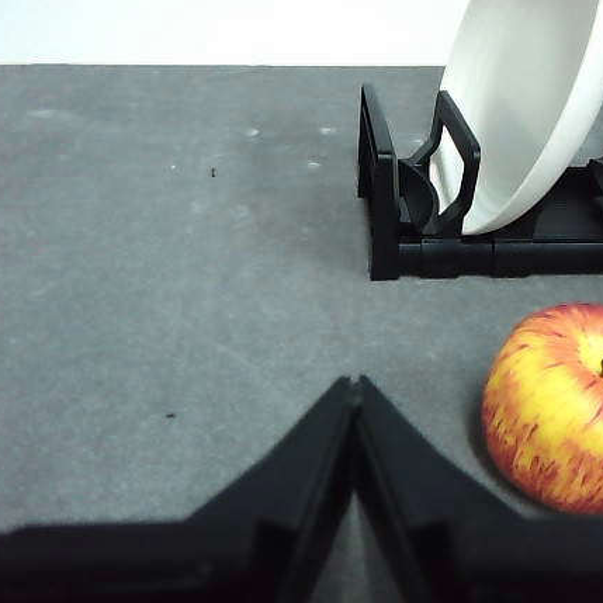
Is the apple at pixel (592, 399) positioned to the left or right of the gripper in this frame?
Right.
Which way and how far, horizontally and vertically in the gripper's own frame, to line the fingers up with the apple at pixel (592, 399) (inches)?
Right: 3.0 in, then down: 1.7 in.
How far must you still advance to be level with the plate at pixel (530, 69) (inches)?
11.8 in.
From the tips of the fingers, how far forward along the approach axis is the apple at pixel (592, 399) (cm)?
7.5 cm.
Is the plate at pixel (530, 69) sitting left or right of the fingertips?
Right.
